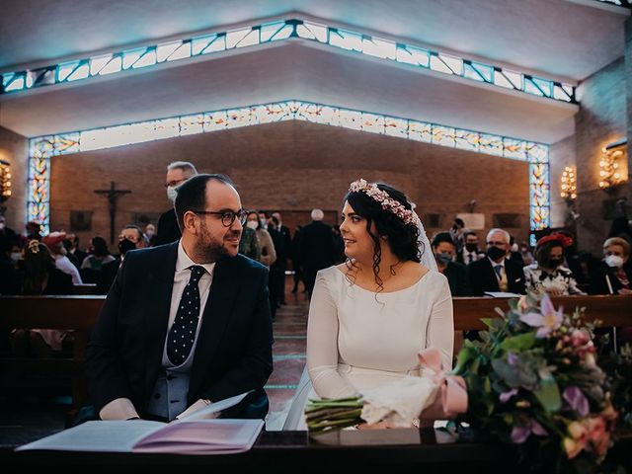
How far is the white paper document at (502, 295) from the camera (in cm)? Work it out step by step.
Opposite edges: (484, 295), (521, 295)
Physical size ≈ 26.5 cm
Apparent size = 521 - 484 = 37 px
Focal length ≈ 490 px
Depth = focal length · physical size / apparent size = 490 · 26.5 / 37 = 350.9 cm
